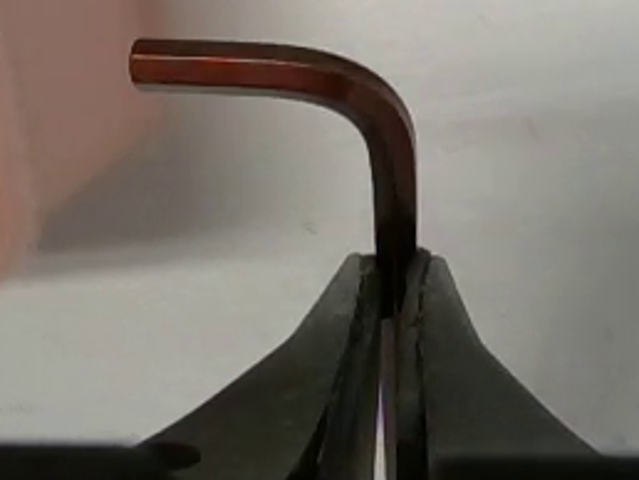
camera-to-spot at (595, 154) distance: 27.2 cm
viewer distance to the spot at (459, 369): 9.8 cm
the spot at (229, 315) depth from viewpoint: 31.6 cm
camera range gap the spot at (3, 389) over the spot at (612, 233): 6.8 cm
the spot at (447, 77) depth estimate: 27.6 cm
est. distance the spot at (3, 389) to the spot at (459, 369): 27.6 cm
measured depth of the spot at (543, 261): 28.5 cm
